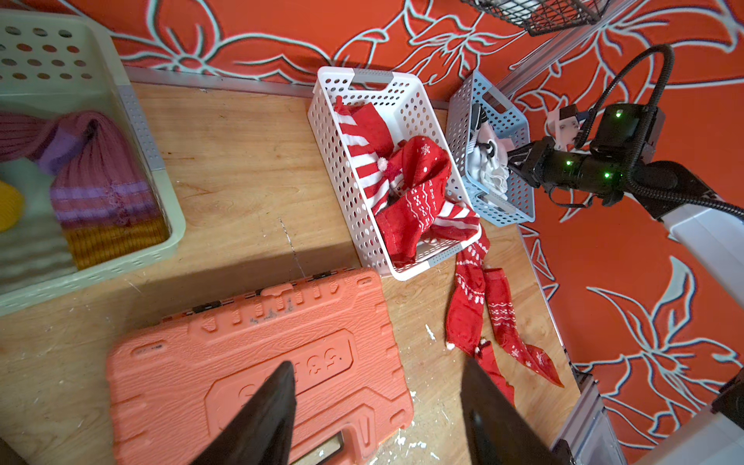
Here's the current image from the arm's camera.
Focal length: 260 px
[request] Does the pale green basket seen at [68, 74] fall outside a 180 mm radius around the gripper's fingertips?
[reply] Yes.
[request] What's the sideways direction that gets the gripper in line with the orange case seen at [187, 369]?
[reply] Left.
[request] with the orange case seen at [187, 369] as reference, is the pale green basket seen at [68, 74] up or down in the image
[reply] Up.
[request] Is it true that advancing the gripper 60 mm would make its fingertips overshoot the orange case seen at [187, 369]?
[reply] No.
